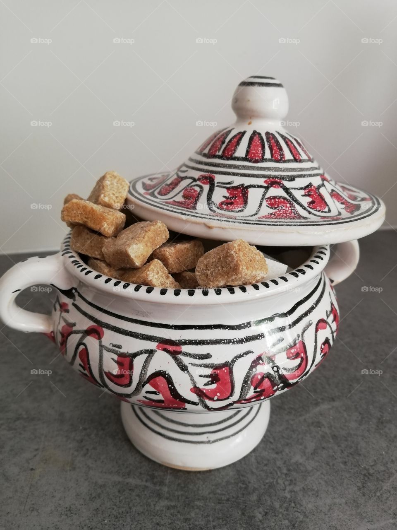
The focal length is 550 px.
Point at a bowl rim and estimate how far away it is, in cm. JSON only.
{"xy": [196, 293], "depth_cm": 19.6}
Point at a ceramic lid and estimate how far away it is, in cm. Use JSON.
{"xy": [256, 183], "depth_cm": 23.6}
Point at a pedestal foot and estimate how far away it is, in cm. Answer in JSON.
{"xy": [195, 435], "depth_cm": 25.8}
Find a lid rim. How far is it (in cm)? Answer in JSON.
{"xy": [260, 229], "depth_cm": 21.5}
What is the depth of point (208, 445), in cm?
25.8
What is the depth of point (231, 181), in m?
0.239
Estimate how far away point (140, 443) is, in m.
0.265
